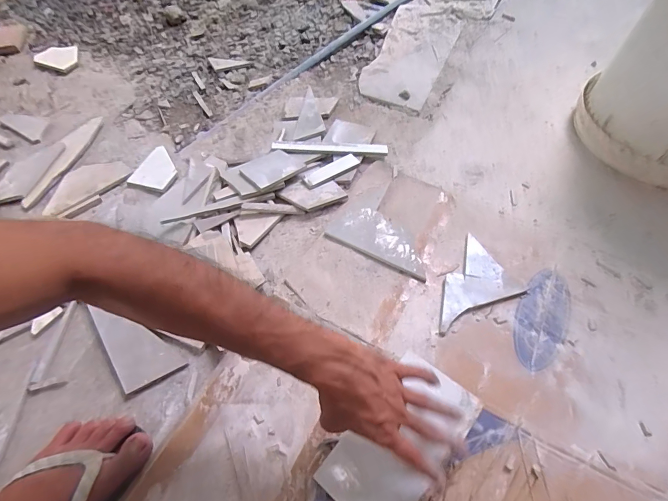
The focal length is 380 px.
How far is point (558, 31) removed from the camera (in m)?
0.996

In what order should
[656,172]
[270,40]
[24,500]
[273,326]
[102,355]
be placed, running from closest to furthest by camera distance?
[273,326]
[24,500]
[102,355]
[656,172]
[270,40]

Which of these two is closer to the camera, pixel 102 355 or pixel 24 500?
pixel 24 500

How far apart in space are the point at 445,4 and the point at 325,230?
2.902ft

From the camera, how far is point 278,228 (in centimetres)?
69.1

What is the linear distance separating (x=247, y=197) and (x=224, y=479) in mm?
437

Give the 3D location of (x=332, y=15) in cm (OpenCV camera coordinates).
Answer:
(-0.5, -72.4, 116.7)

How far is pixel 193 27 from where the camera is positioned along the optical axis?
1.121 metres

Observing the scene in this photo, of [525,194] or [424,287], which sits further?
[525,194]

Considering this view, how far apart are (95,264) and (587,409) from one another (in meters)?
0.588

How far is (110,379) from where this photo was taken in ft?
1.783

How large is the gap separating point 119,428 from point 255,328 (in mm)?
289

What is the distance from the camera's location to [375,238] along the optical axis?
0.655 meters

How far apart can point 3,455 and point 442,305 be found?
625 mm

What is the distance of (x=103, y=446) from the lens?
1.525 ft

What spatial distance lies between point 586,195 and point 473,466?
1.756 feet

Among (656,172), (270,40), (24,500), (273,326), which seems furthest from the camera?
(270,40)

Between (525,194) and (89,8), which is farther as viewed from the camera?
(89,8)

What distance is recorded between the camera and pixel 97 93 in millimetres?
946

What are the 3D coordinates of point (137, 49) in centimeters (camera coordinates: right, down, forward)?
(-56.0, -57.2, 108.1)

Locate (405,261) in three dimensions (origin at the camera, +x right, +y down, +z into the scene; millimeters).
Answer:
(120, 19, 635)

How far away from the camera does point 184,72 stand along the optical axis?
1.007 metres

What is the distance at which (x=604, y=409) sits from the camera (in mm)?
497
